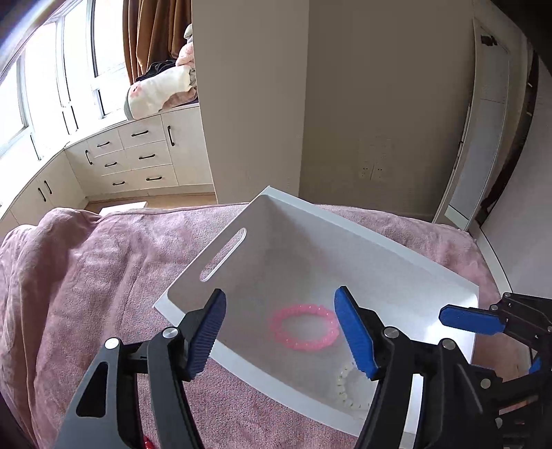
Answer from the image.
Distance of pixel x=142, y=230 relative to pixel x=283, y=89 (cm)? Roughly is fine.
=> 61cm
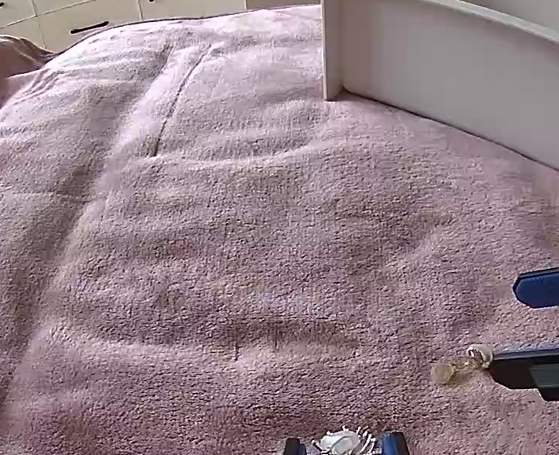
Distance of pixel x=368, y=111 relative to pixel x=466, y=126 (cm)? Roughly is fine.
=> 7cm
